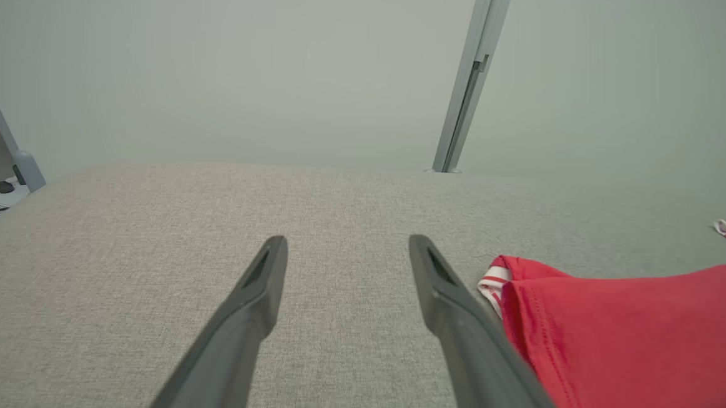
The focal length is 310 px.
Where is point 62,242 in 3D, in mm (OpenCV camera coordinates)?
(-269, 35, 262)

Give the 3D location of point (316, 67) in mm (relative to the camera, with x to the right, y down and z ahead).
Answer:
(-92, -269, 603)

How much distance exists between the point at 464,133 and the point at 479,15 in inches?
9.36

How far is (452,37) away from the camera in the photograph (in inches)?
23.48

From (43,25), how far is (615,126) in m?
1.20

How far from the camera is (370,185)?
39.5 centimetres

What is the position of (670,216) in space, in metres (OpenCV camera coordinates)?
(0.417, 0.018, 0.415)

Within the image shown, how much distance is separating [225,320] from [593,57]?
0.83 meters

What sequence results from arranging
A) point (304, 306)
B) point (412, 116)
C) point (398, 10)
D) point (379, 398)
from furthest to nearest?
point (412, 116)
point (398, 10)
point (304, 306)
point (379, 398)

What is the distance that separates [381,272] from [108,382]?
0.626ft

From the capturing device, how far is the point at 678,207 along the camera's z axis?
45.1 cm

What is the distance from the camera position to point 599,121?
72.2cm

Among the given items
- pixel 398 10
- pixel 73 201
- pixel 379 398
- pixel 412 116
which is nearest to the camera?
pixel 379 398

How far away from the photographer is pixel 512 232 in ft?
1.08

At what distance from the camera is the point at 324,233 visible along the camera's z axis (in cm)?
29.6

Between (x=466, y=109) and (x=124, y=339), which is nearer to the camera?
(x=124, y=339)

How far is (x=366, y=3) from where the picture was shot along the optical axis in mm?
549

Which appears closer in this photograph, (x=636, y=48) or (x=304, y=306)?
(x=304, y=306)

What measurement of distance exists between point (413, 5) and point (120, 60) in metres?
0.56

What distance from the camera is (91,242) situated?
263mm

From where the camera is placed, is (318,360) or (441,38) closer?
(318,360)

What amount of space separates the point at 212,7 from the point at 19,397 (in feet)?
1.94

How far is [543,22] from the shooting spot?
23.38 inches
